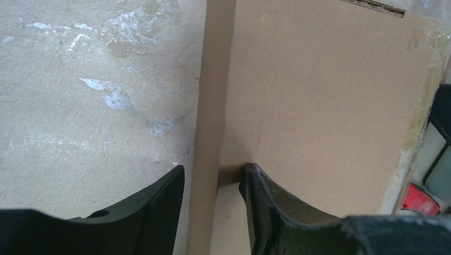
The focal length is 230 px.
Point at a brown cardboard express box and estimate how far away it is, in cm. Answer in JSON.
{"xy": [322, 71], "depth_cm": 14.4}
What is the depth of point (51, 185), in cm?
16.4
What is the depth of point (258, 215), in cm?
10.9
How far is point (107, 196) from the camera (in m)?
0.181
